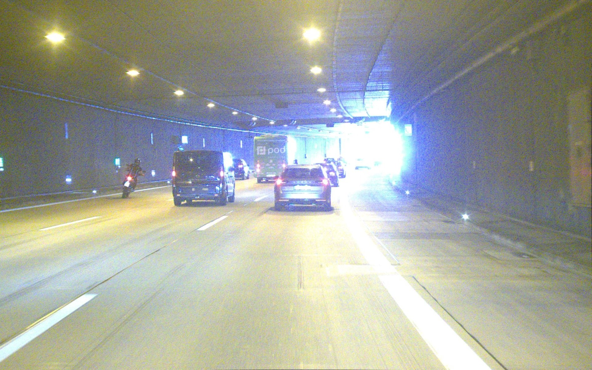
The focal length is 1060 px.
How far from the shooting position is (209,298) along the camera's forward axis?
469 inches

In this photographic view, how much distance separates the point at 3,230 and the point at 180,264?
28.0 ft

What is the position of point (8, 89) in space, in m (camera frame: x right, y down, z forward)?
(-10.33, -3.28, 38.19)

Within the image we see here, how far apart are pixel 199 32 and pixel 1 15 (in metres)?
6.23

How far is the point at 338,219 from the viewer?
2795 centimetres

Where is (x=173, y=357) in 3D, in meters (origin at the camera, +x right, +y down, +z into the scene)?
(-0.94, 1.37, 8.27)

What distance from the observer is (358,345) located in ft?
29.4

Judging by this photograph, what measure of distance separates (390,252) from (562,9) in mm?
6167

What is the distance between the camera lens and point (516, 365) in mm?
8030

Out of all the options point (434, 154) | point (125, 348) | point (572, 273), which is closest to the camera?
point (125, 348)

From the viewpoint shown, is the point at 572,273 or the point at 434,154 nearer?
the point at 572,273

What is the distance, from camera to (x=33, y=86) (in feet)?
135

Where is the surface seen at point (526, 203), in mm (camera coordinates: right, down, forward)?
(5432, 511, 24720)

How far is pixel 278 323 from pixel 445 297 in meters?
2.67

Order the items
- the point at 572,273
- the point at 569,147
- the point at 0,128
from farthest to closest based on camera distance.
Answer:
the point at 0,128 → the point at 569,147 → the point at 572,273

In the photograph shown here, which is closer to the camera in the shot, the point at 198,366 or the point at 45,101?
the point at 198,366

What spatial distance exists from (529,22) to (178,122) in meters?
53.1

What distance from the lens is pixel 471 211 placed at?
29857 millimetres

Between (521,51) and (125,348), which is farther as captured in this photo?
(521,51)

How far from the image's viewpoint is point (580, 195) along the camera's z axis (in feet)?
63.8

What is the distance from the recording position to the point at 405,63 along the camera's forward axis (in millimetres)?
40589

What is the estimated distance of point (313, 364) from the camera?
316 inches

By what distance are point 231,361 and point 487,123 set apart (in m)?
23.0
